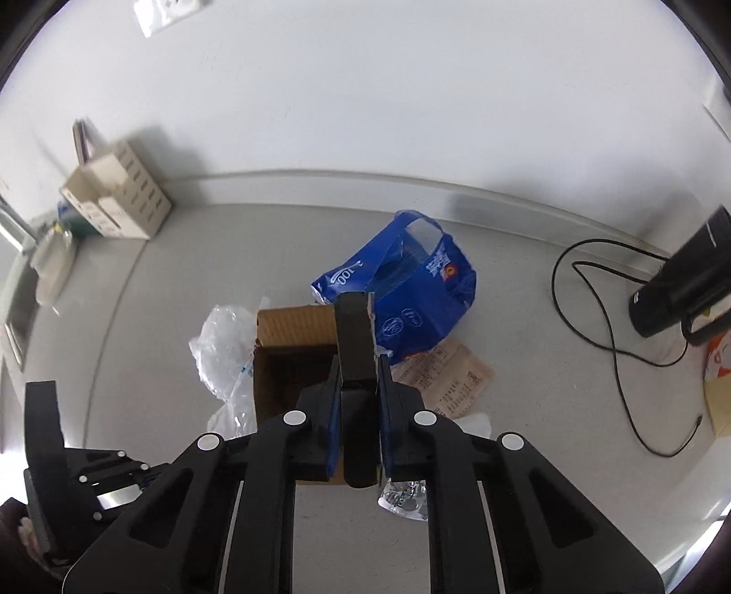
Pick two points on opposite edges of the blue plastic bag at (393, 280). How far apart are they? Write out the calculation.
Actual size ≈ 9.5 cm
Edges: (365, 245), (442, 339)
Apparent size = sqrt((442 - 365)^2 + (339 - 245)^2) = 122 px
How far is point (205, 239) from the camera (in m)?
0.33
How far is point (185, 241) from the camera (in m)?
0.34
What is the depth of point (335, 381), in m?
0.10
